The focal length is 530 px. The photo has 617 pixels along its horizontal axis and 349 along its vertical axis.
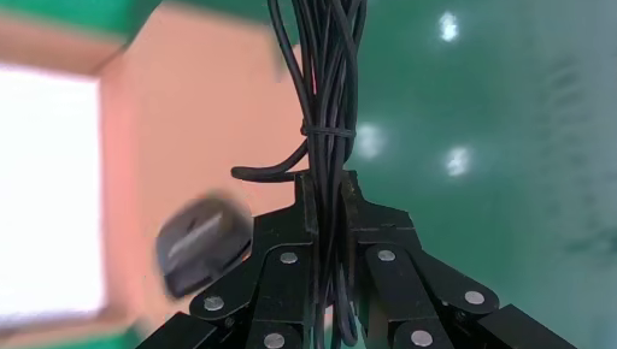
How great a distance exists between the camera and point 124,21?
48.8 centimetres

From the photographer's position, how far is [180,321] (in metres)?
0.09

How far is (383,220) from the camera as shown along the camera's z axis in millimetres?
131

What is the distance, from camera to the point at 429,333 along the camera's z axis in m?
0.09

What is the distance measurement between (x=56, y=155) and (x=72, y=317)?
0.430 feet

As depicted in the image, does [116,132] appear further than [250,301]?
Yes

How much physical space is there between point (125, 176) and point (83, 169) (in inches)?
1.36

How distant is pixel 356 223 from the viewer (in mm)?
128

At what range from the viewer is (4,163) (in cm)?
39.1

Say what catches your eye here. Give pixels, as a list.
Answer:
- mouse (205, 242)

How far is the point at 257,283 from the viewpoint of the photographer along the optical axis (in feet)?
0.35

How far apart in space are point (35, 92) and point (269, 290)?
387 mm

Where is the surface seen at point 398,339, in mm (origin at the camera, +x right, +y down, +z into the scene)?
(15, 28, 87)

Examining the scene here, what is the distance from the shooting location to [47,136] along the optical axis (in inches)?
16.43

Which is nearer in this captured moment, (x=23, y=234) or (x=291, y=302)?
(x=291, y=302)

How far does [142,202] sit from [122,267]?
0.197 ft

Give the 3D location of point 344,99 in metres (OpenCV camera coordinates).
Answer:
(0.009, -0.020, 0.140)
